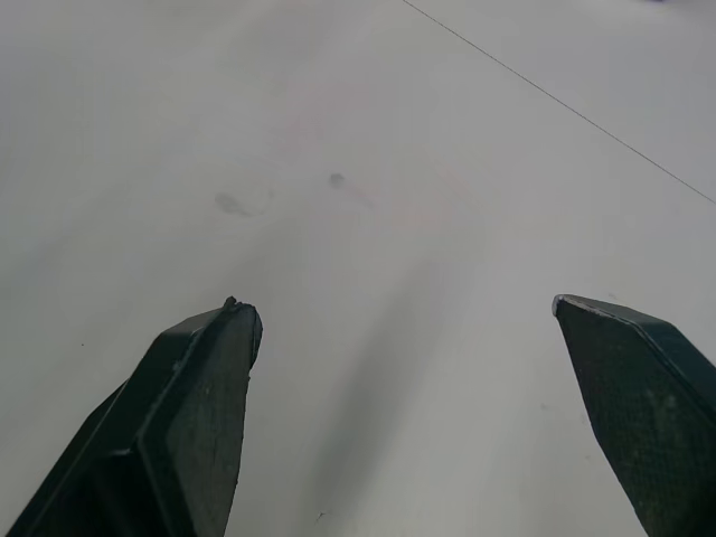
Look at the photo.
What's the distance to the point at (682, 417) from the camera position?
Depth: 6.1 centimetres.
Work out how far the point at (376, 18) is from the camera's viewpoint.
Estimated at 26.9 centimetres.
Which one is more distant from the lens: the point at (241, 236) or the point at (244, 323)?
the point at (241, 236)
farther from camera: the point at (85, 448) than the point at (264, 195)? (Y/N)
N.
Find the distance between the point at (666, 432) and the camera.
Approximately 6.4 centimetres.
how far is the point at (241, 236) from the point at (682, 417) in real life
Just about 16.0 centimetres.
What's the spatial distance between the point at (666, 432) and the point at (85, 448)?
The distance is about 8.0 centimetres.
